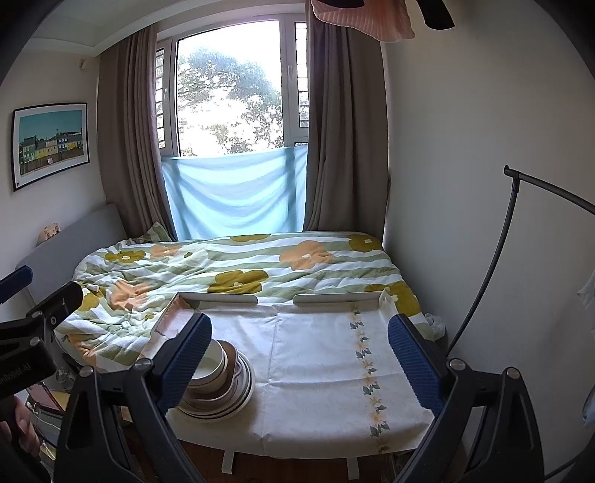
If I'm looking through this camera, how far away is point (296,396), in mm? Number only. 381
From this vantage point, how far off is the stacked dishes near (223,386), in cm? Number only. 33.8
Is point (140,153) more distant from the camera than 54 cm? yes
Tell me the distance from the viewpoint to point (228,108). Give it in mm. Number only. 1404
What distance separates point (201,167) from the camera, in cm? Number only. 153.8
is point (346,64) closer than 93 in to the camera yes
